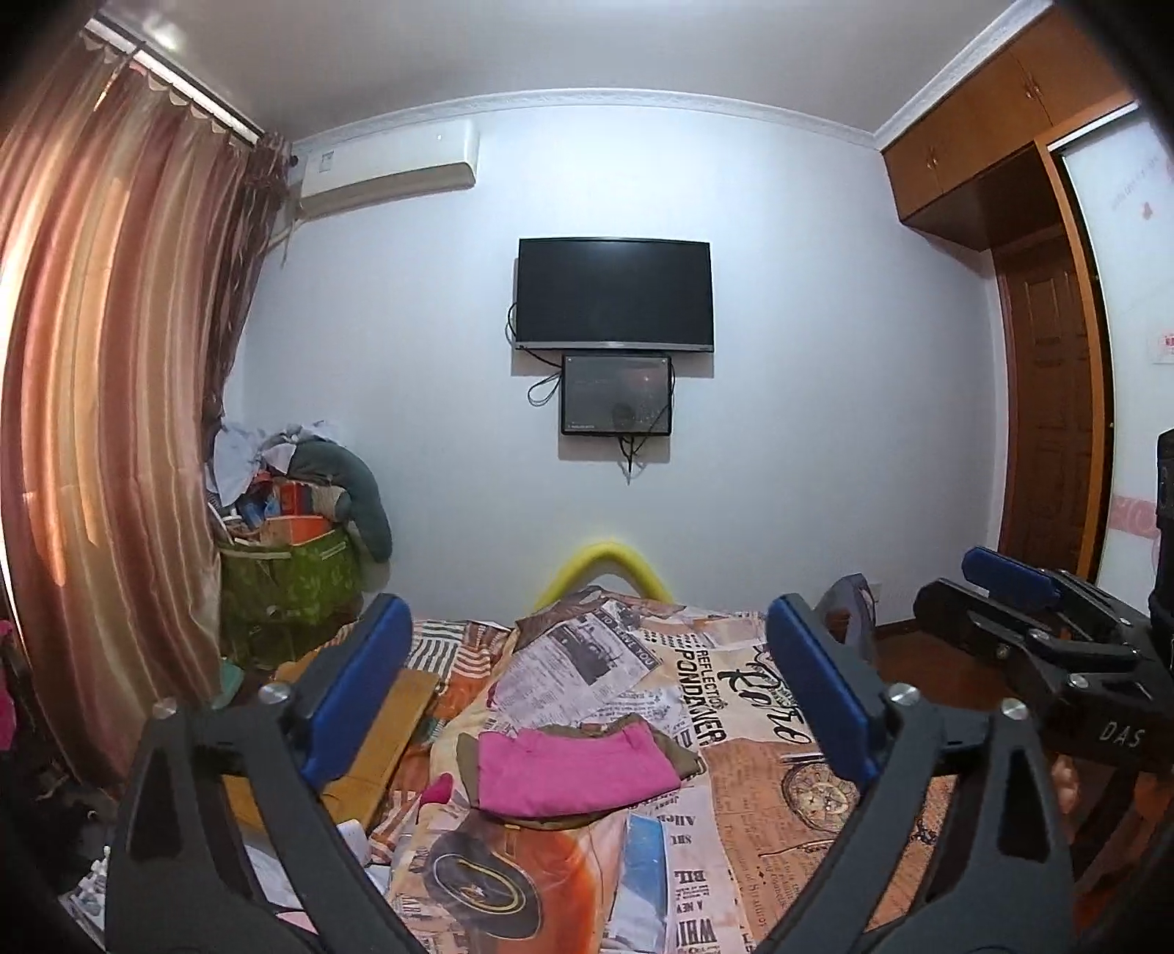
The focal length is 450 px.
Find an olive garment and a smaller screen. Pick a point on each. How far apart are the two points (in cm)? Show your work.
Olive garment: pixel (678, 752), depth ≈ 53.7 cm
Smaller screen: pixel (616, 394), depth ≈ 158.7 cm
Difference in the image plane ≈ 67.2 cm
Depth difference = 158.7 - 53.7 = 105.0 cm
Distance = sqrt(difference in the image plane^2 + depth difference^2) = sqrt(67.2^2 + 105.0^2) = 124.7 cm
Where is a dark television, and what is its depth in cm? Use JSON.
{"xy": [614, 293], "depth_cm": 155.5}
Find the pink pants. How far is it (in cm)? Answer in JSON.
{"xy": [577, 764], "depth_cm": 52.2}
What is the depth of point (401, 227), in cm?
160.0
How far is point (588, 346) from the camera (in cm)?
157.4
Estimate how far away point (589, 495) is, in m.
1.701
